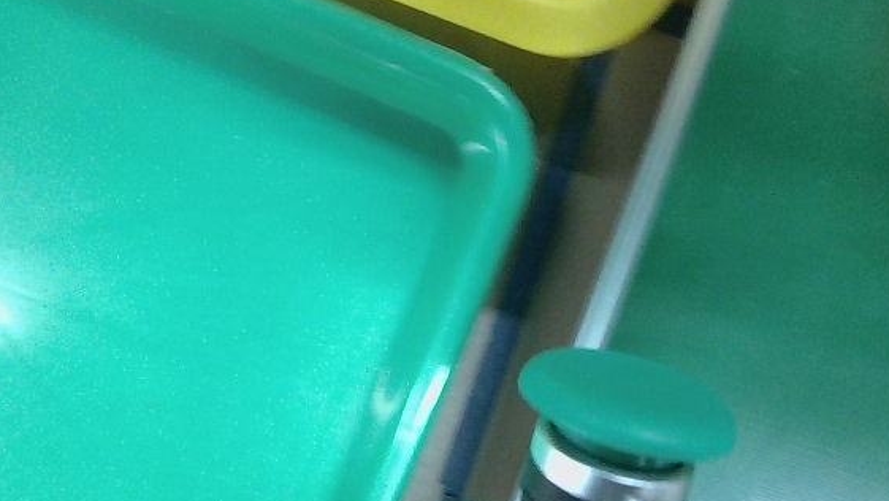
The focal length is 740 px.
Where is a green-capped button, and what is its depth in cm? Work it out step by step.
Location: (621, 403)
Opposite edges: (518, 383), (734, 425)
Apparent size = sqrt((734 - 518)**2 + (425 - 383)**2) = 220 px
Actual size ~ 4.0 cm
Distance = focal length * actual size / apparent size = 740 * 4.0 / 220 = 13.5 cm
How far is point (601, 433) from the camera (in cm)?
12.5
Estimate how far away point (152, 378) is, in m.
0.250
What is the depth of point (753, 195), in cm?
17.3
